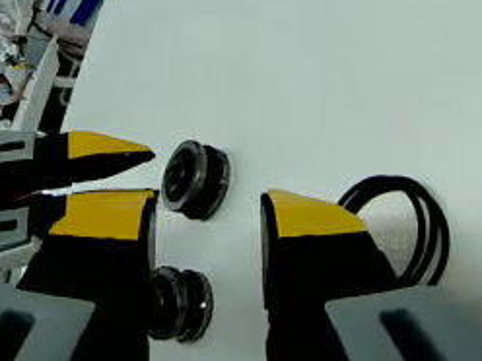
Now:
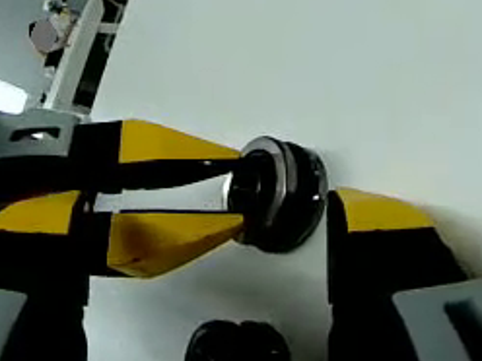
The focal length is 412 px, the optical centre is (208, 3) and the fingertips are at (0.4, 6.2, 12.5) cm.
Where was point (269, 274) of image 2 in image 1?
[189, 235]
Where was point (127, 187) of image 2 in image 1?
[76, 180]
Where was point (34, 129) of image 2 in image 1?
[5, 144]
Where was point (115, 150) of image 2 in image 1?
[65, 152]
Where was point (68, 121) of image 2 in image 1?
[31, 136]
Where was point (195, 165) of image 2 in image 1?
[119, 158]
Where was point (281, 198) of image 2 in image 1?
[198, 181]
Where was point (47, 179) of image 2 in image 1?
[20, 178]
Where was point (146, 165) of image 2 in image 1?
[85, 159]
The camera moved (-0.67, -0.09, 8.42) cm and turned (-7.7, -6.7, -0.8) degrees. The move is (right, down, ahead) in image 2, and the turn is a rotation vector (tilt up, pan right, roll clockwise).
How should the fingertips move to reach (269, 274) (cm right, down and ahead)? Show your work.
In image 1: (189, 235)
Lens distortion: large, but it has little effect on this depth
With the camera's turn undone = (189, 235) rotated by (7.7, 6.7, 0.8) degrees = (234, 167)
Parallax in y = 167 - 274 = -107 px
Pixels from centre = 167 - 3 = 164 px
Depth = (focal length * move down - pixels from centre * move ahead) / parallax = (412 * (-0.09) - 164 * 8.42) / (-107) = (-37.08 - 1380.88) / (-107) = -1417.96 / (-107) = 13.3 cm
Right of the camera ≈ 2.4 cm
Down from the camera ≈ 10.5 cm
Offset = (right, down, depth) - fingertips = (2.4, 10.5, 13.3) - (0.4, 6.2, 12.5) = (2.0, 4.3, 0.8) cm
Between the fingers? no
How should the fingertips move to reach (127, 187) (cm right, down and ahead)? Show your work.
In image 1: (76, 180)
Lens distortion: too large to triangulate
Depth ≈ 15.0 cm
Right of the camera ≈ -3.2 cm
Down from the camera ≈ 7.3 cm
Offset = (right, down, depth) - fingertips = (-3.2, 7.3, 15.0) - (0.4, 6.2, 12.5) = (-3.6, 1.1, 2.5) cm
Between the fingers? no
